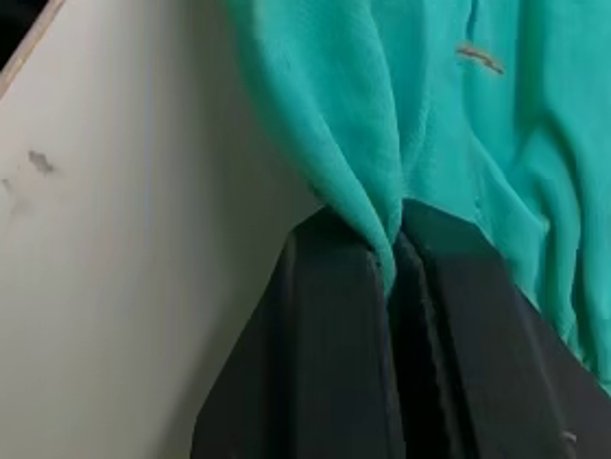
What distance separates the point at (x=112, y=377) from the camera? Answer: 4.1 inches.
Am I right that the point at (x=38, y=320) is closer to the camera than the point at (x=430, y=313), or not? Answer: No.
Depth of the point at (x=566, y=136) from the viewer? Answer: 4.3 inches.
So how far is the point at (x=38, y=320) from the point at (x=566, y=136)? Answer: 2.7 inches.
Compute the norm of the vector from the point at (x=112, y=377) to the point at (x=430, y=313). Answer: 1.8 inches.
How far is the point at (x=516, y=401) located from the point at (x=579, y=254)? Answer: 1.7 inches.
